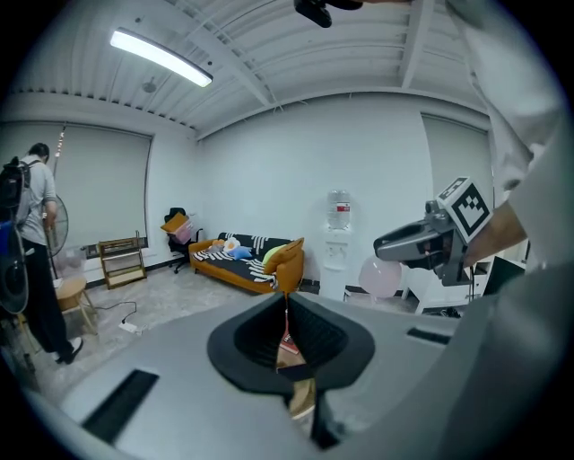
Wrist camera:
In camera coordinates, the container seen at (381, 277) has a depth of 0.210 metres.
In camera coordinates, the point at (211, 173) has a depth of 2.587 metres.
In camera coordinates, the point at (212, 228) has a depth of 2.674 metres.
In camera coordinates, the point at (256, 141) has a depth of 2.089 metres.
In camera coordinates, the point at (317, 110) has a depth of 1.652 metres.
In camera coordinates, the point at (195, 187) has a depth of 2.759 metres.
